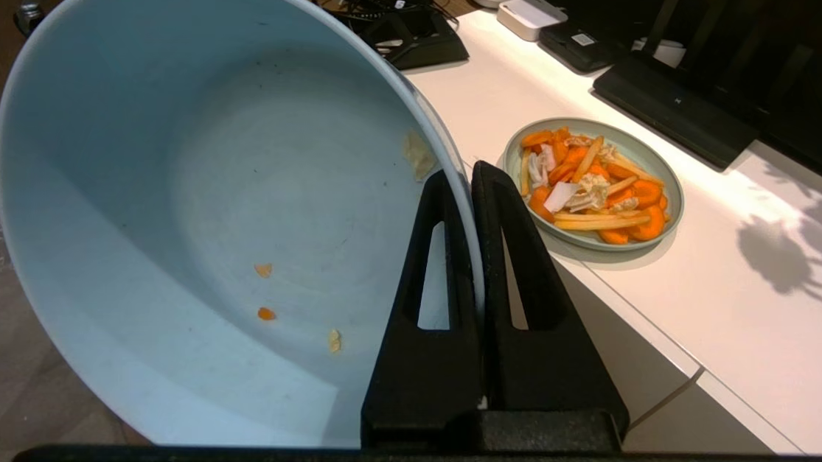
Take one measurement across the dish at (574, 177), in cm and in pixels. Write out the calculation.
Actual size ~ 20.0 cm
Edge pixels: (505, 150), (679, 219)
Apparent size = sqrt((679 - 505)**2 + (219 - 150)**2) = 187 px
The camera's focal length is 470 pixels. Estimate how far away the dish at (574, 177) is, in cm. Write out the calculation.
Distance from the camera = focal length * actual size / apparent size = 470 * 20.0 / 187 = 50.3 cm
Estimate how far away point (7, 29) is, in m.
1.457
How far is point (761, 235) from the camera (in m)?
0.524
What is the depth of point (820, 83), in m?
0.572
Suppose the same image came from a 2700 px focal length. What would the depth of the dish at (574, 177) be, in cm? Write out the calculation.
Distance from the camera = focal length * actual size / apparent size = 2700 * 20.0 / 187 = 288.8 cm
